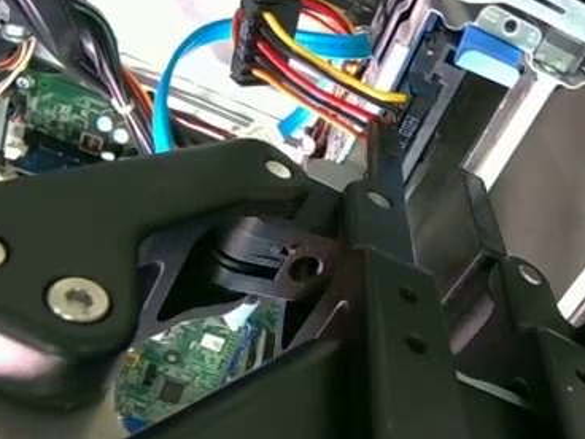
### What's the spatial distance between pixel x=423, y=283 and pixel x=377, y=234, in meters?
The distance from pixel x=423, y=283 to pixel x=377, y=234 is 0.016 m.

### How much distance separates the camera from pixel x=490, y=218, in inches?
Pixel x=490, y=218 is at a depth of 5.4 in.

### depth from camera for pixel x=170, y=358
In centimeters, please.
Looking through the camera, pixel x=170, y=358 is about 42.6 cm away.

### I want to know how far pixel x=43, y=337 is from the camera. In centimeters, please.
Pixel x=43, y=337 is at a depth of 6.6 cm.

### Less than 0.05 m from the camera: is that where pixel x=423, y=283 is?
Nope.

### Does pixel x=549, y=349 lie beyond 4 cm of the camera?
Yep.

